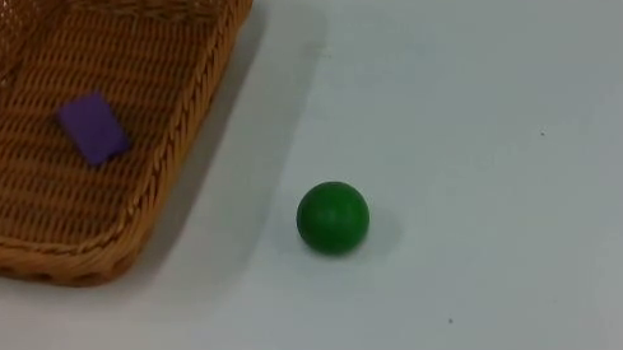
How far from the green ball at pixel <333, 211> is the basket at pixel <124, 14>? Approx. 28.1 centimeters
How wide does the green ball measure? Approx. 4.2 centimeters
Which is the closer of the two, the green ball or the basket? The green ball
